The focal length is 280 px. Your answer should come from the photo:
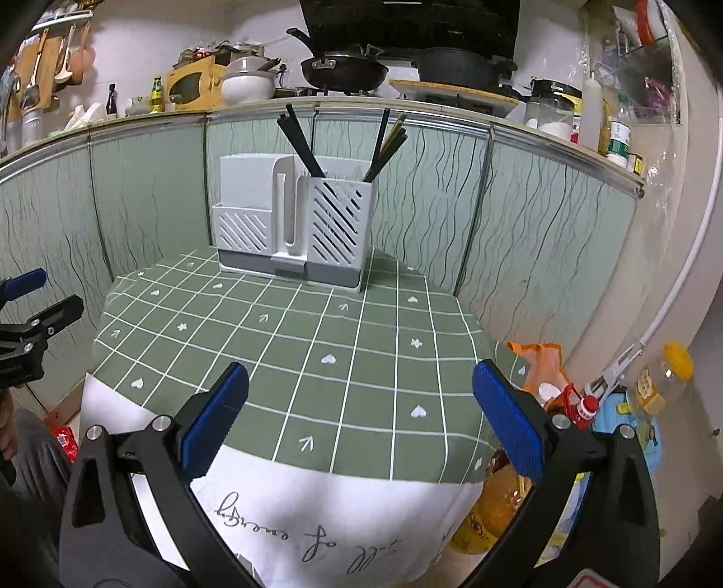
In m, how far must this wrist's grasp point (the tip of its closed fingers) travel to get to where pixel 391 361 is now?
0.181

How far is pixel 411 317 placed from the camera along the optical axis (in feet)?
1.232

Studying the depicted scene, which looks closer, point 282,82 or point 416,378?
point 416,378

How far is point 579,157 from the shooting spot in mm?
436

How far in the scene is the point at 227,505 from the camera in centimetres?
14.3

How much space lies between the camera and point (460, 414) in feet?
0.796

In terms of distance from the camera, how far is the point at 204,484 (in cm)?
15.4

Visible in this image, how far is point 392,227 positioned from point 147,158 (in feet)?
2.540

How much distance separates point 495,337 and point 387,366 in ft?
1.849

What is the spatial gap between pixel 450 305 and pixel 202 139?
960 mm

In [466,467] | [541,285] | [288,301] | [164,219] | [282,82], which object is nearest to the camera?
[466,467]

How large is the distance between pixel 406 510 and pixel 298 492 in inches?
3.33

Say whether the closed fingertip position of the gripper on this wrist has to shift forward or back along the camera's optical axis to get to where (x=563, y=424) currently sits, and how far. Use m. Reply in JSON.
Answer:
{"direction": "back", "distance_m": 0.068}

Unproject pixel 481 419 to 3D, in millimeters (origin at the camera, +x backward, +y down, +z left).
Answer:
(-243, 134, -126)

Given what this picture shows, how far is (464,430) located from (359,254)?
10.16 inches

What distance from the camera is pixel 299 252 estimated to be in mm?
399

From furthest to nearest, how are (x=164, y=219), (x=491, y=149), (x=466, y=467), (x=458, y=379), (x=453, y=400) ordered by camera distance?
(x=164, y=219) > (x=491, y=149) > (x=458, y=379) > (x=453, y=400) > (x=466, y=467)

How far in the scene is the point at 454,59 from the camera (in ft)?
1.958

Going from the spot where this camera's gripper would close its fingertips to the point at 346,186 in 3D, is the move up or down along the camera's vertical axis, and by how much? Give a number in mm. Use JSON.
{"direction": "up", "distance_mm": 165}

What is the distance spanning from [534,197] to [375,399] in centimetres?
57.1

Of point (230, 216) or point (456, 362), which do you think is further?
point (230, 216)

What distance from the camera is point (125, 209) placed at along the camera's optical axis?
1.905 ft

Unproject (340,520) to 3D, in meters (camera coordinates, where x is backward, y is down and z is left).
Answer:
(-0.150, 0.169, 0.013)

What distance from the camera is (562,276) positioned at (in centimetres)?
57.5

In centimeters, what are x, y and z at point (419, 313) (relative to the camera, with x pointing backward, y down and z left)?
(-38.8, 3.4, -8.6)

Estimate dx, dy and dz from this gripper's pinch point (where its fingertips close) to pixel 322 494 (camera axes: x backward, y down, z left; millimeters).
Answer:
(-39, 120, 29)

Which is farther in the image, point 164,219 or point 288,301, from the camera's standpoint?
point 164,219
